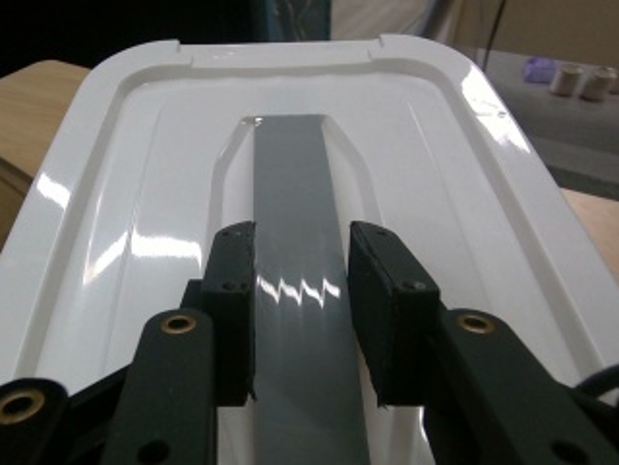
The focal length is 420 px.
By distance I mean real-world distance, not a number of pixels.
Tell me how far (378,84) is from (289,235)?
10.5cm

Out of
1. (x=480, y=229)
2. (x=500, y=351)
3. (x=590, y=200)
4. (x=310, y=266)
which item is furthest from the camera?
(x=590, y=200)

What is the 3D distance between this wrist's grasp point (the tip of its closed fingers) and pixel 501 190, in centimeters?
6.4

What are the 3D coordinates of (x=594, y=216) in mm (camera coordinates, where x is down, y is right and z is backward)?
(-13, 228, -361)

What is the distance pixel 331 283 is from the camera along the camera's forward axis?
96 mm

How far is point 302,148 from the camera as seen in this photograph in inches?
5.20

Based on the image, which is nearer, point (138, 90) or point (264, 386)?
point (264, 386)

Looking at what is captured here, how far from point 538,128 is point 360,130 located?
69.57 inches

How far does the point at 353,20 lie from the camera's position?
251.7 cm

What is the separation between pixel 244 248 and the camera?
3.21 inches

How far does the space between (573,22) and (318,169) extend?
1.43 m

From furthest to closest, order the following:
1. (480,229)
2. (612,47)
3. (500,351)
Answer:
(612,47) > (480,229) > (500,351)

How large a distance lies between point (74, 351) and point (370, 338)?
67mm

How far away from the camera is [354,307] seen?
0.299ft

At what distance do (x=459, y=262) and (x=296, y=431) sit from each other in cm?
6.4

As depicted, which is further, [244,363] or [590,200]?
[590,200]

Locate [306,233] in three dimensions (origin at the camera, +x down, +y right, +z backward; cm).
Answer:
(0.0, -0.1, -10.2)

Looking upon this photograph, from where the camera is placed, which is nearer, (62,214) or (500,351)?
(500,351)

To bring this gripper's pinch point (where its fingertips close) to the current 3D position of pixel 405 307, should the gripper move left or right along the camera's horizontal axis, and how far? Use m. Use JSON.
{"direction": "right", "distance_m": 0.019}

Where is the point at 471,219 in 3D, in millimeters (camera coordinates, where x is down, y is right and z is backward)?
(-4, 45, -124)

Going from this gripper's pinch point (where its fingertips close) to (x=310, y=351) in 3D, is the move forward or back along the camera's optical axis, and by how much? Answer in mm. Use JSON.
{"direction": "back", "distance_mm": 25}

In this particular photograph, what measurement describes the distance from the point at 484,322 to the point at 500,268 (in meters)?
0.04

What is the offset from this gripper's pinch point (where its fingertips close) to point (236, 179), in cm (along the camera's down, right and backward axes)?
(-2.4, -2.2, -2.7)

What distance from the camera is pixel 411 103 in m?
0.17

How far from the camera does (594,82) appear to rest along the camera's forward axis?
5.904 ft

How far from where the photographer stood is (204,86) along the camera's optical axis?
0.18m

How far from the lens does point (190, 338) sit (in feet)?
0.20
